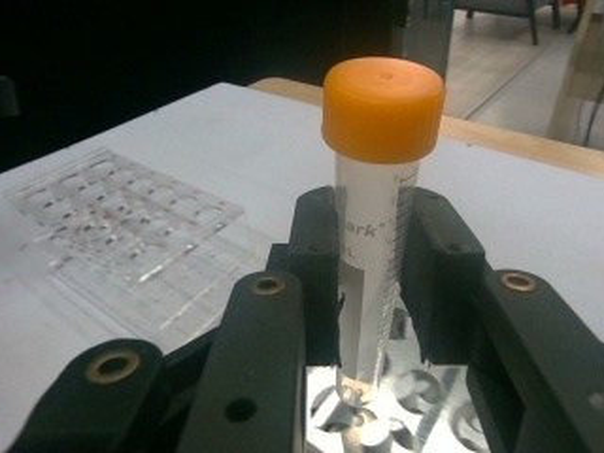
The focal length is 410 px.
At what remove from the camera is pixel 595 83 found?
126.5 centimetres

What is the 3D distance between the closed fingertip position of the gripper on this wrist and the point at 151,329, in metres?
0.214

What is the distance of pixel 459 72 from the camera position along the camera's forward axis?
2.586 meters

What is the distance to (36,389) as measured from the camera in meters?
0.259

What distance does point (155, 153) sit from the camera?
48.3cm

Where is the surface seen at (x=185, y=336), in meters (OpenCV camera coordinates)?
(-0.073, 0.070, 0.267)

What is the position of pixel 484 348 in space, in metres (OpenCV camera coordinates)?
(0.033, 0.022, 0.072)

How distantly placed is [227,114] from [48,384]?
0.389 meters

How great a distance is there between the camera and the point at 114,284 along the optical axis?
1.052 ft

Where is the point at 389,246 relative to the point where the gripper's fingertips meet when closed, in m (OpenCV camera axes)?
(-0.001, -0.003, -0.029)

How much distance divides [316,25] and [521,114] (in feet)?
4.223

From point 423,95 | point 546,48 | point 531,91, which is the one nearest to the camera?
point 423,95

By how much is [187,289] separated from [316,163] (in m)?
0.206

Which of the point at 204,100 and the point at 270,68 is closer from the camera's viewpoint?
the point at 204,100

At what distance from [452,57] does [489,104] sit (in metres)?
0.866

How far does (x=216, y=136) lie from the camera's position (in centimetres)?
50.7

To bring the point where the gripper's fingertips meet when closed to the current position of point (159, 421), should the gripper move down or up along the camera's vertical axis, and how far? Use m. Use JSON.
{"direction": "down", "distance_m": 0.020}

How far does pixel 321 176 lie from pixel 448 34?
184.4cm

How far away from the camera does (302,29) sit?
1.385 m

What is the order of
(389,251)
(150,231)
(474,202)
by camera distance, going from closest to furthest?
(389,251)
(150,231)
(474,202)

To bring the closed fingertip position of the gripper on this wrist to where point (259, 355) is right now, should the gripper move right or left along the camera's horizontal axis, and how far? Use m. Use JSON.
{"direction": "left", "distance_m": 0.025}

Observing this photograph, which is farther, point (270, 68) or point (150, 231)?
point (270, 68)

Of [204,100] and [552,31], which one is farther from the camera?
[552,31]

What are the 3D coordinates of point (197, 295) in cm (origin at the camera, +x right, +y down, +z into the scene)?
(-6.6, 4.4, 27.0)

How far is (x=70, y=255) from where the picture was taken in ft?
1.154

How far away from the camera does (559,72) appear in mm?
2473

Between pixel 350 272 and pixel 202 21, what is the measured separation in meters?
1.230
